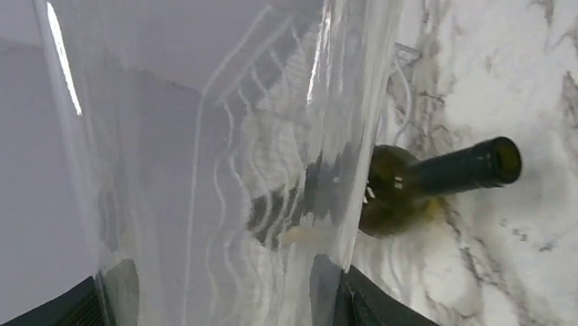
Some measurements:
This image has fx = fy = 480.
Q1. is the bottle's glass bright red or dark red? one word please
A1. green

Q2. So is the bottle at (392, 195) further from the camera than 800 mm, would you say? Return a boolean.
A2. false

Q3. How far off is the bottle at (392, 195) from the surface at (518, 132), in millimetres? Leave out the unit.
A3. 93

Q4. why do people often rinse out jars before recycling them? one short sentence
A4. so leftover food doesn't smell or dirty the other recycling.

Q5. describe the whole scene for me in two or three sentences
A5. a clear plastic container fills much of the view, with dark gripper fingers at the bottom on either side of it. behind it, a dark green glass bottle lies on its side with its open neck pointing right. there's a white wire rack in the background and a white surface with brownish-grey marbling.

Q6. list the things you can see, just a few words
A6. clear plastic container, glass bottle, white wire rack, marbled surface, dark gripper fingers

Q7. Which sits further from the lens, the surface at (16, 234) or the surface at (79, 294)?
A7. surface at (16, 234)

